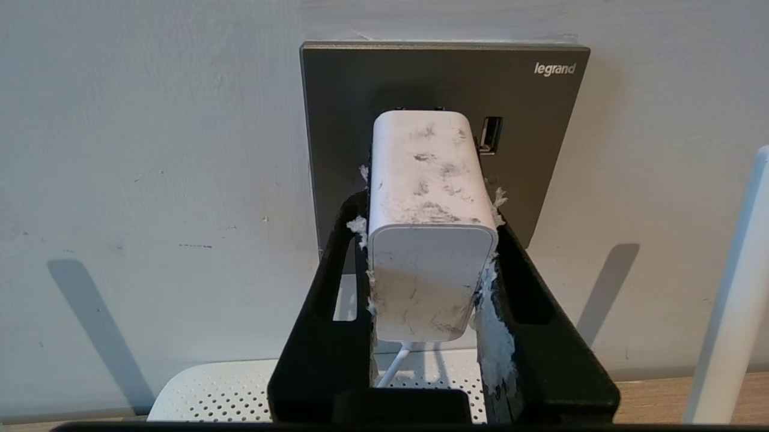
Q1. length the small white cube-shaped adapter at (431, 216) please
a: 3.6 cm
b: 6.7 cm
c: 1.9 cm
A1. b: 6.7 cm

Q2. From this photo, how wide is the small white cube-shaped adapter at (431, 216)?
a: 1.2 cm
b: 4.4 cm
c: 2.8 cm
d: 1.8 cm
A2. c: 2.8 cm

